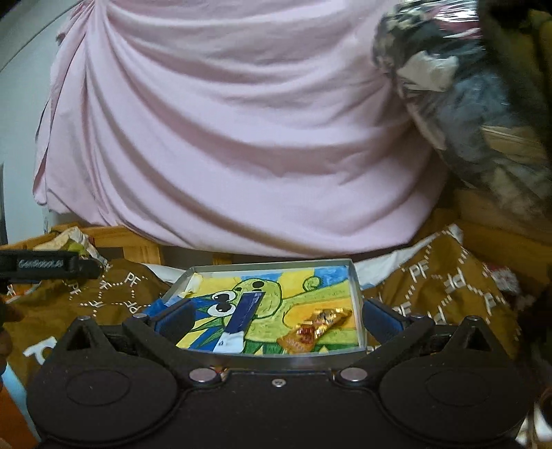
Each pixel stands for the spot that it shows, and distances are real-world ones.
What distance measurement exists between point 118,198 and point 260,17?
1.970 ft

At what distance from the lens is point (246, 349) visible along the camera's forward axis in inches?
13.83

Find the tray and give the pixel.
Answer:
[355, 311]

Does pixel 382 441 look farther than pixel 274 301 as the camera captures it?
No

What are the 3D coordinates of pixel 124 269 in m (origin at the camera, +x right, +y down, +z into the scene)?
(-0.348, 0.070, 0.502)

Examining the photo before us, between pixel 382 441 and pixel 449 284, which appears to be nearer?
pixel 382 441

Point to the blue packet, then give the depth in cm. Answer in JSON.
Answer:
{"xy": [247, 311], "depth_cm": 43.2}

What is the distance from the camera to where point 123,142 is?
532 mm

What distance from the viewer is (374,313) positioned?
0.112m

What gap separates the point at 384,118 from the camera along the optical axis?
0.528 meters

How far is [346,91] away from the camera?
0.531 meters

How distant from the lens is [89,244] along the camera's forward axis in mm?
567

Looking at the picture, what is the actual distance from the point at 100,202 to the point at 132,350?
73.6cm

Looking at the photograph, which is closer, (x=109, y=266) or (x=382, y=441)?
(x=382, y=441)

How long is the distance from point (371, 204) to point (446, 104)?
0.274m

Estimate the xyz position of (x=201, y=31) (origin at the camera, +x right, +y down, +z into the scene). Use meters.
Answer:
(-0.198, -0.529, 0.480)

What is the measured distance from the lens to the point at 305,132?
539mm

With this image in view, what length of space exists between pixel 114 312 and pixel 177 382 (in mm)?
467

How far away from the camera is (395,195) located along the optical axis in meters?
0.520
